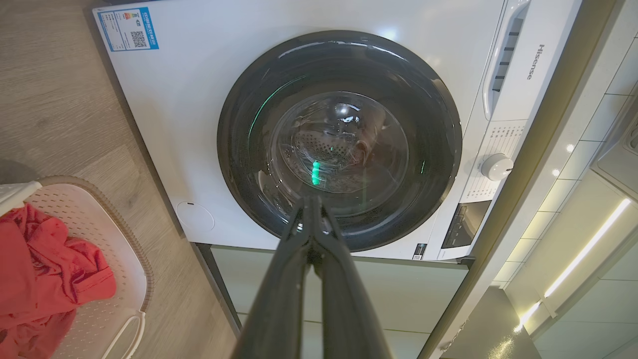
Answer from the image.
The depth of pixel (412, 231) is 55.6 centimetres.
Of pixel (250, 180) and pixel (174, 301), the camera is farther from pixel (174, 301).
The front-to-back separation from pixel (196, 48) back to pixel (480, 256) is 20.8 centimetres.
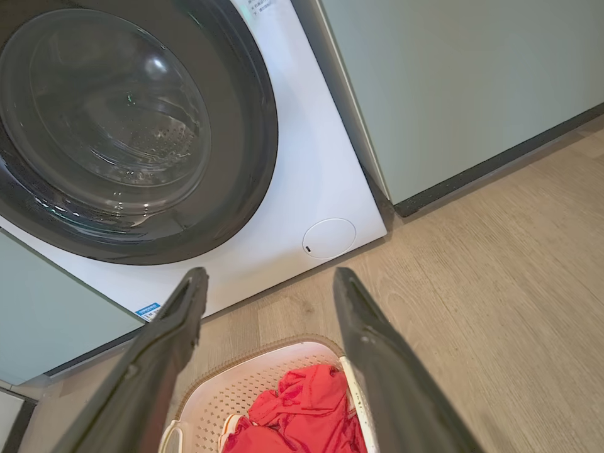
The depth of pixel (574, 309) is 48.0 centimetres.
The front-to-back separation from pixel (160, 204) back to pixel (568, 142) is 14.7 centimetres.
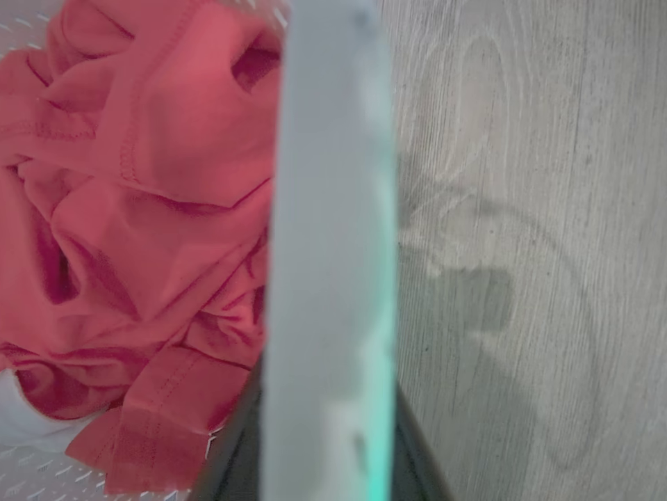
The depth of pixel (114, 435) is 16.9 centimetres.
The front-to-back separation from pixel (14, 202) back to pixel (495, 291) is 11.6 centimetres.
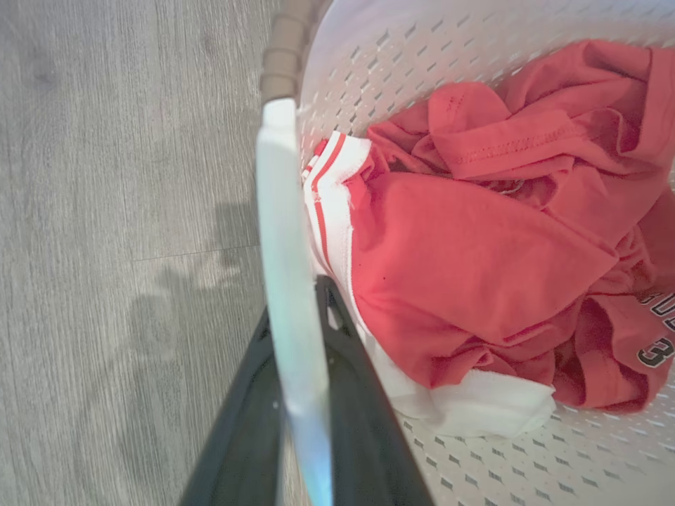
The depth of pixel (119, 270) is 26.8 centimetres.
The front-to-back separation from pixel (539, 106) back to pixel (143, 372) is 9.2 centimetres.
